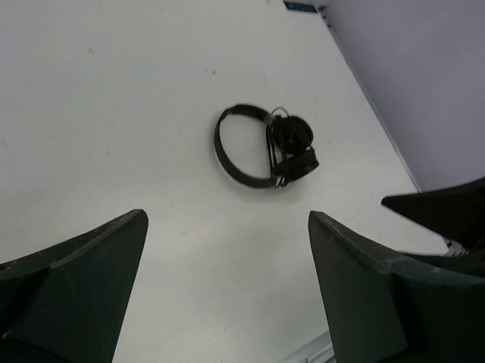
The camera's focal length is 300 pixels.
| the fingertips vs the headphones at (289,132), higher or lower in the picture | Lower |
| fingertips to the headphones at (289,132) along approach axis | 11.9 inches |
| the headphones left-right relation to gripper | Right |
